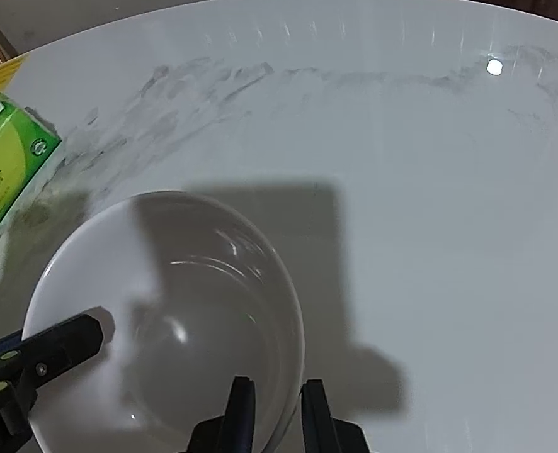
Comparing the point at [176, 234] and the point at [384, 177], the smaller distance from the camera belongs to the point at [176, 234].
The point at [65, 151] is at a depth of 29 cm.
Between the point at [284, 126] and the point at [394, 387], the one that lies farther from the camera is the point at [284, 126].
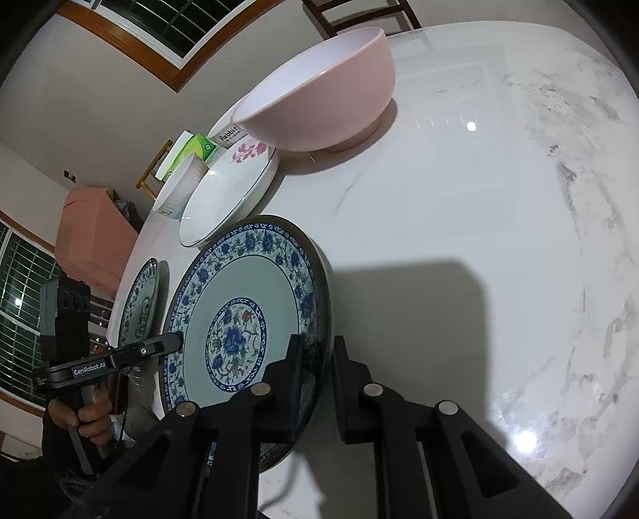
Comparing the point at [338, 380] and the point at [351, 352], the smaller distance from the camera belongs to the point at [338, 380].
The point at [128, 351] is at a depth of 16 cm.
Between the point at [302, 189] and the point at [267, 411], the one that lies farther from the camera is the point at [302, 189].
